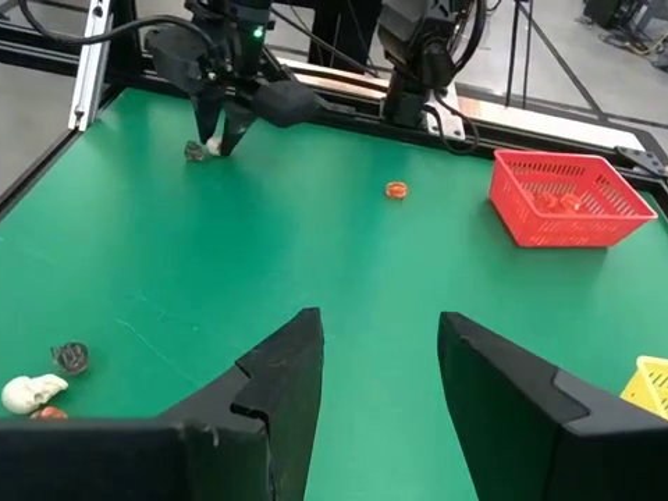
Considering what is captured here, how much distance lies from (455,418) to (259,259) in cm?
33.5

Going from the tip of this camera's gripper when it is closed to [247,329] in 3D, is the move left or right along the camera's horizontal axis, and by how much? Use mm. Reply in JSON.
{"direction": "left", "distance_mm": 81}

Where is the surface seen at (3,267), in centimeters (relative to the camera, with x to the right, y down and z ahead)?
(-26.5, 1.4, 36.3)

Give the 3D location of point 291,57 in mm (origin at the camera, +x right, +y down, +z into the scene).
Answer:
(-65, -296, 696)

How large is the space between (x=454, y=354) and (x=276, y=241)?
0.352 metres

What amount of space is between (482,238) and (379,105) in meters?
0.252

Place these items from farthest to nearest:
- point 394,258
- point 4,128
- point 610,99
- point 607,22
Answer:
point 607,22 → point 610,99 → point 4,128 → point 394,258

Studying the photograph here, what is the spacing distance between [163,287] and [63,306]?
73 millimetres

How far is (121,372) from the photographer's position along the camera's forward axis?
1.040 ft

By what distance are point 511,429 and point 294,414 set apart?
0.112 ft

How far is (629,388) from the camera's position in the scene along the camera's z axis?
0.343 meters

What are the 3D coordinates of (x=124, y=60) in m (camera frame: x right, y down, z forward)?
(-0.259, -0.235, 0.560)

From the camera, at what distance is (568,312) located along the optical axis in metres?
0.432

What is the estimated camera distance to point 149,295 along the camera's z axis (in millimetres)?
366

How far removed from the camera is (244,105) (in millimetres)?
451

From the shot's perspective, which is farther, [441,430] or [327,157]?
[327,157]

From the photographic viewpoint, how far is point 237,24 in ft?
1.338

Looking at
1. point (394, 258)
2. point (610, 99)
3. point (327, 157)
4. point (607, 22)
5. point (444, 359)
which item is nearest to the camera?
point (444, 359)

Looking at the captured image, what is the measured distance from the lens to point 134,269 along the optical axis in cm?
38.3

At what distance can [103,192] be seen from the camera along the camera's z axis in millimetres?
442

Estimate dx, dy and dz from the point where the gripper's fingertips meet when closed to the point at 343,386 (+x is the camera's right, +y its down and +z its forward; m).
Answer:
(-0.005, 0.082, 0.227)

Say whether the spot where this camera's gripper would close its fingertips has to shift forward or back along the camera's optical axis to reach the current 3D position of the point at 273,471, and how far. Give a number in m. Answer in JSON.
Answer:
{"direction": "back", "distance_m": 0.045}

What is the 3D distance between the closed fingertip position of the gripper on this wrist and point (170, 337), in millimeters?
274

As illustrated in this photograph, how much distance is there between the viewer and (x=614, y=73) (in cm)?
341.4

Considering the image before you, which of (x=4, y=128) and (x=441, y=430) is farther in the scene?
(x=4, y=128)

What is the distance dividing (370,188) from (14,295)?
0.349m

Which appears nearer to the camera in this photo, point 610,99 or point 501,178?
point 501,178
